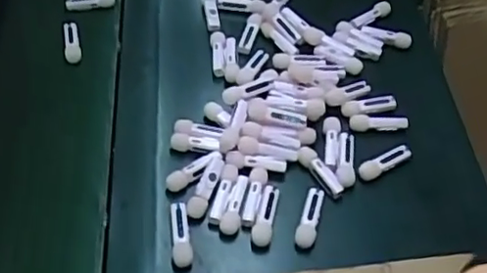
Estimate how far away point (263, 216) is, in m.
0.619
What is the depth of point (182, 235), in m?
0.605
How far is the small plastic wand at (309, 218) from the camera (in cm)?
62.5
